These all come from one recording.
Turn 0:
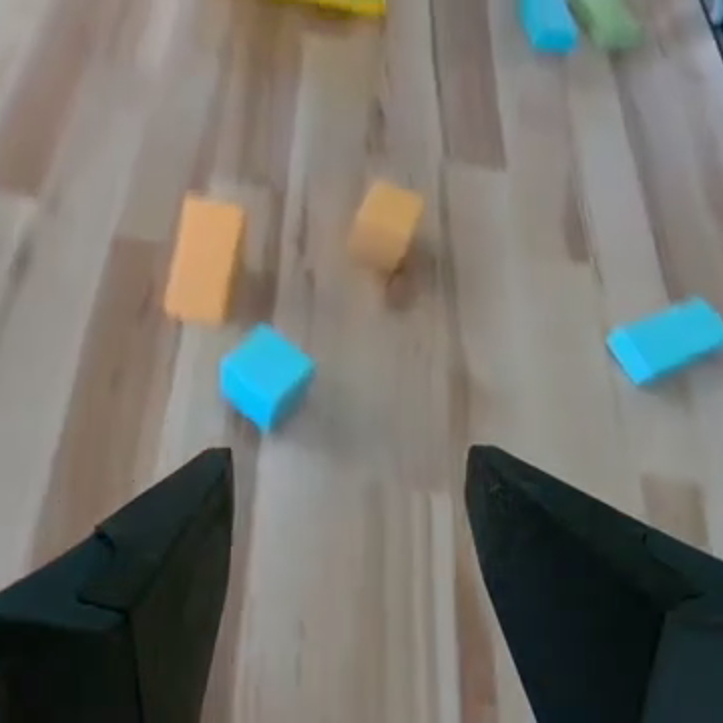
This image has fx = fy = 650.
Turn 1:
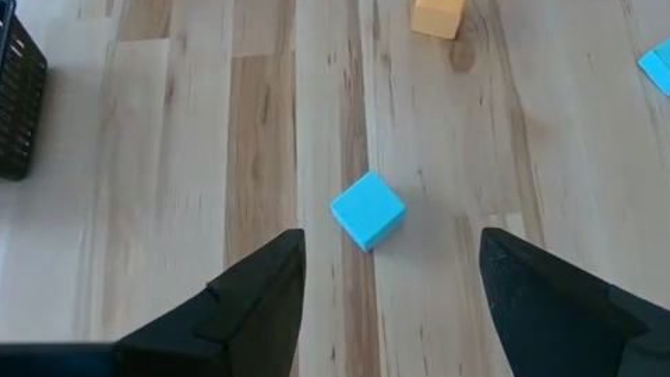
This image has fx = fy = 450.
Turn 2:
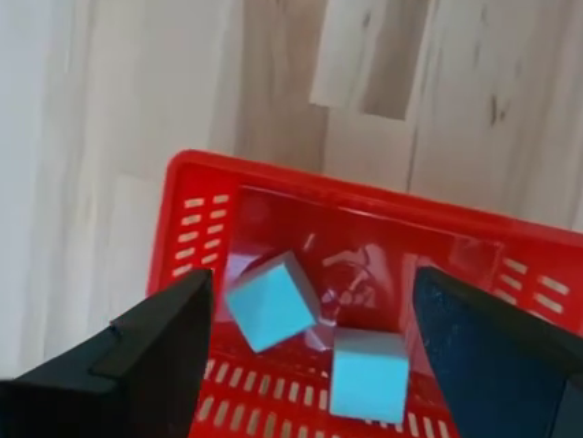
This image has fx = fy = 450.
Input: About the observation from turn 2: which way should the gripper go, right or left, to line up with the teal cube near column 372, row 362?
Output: Right.
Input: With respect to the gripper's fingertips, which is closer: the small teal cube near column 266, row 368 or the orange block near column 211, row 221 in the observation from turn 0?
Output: The small teal cube.
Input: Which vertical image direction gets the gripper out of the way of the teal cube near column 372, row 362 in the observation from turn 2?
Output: Up.
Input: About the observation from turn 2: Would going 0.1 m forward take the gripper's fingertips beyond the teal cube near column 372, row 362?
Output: Yep.
